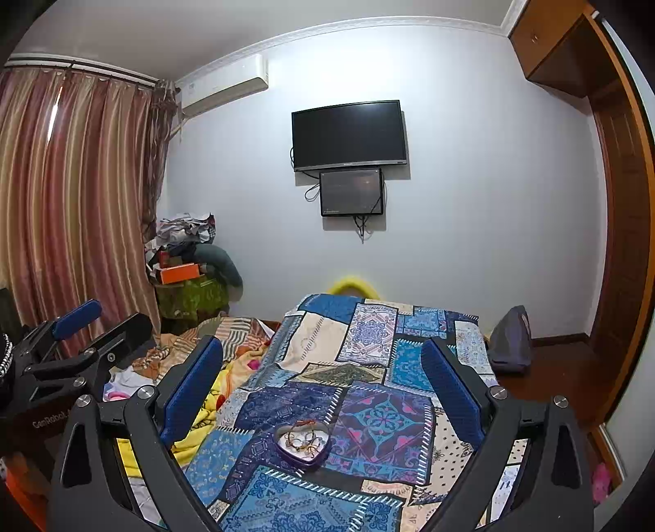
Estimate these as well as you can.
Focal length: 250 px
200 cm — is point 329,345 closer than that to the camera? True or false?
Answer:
true
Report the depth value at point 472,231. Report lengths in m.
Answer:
Roughly 1.381 m.
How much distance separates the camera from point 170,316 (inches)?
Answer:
66.0 in or so.
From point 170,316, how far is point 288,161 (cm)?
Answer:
Straight line: 144.4 cm.
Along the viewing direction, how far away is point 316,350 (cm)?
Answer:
80.7 cm or so.
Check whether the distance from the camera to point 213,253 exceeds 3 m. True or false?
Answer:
false
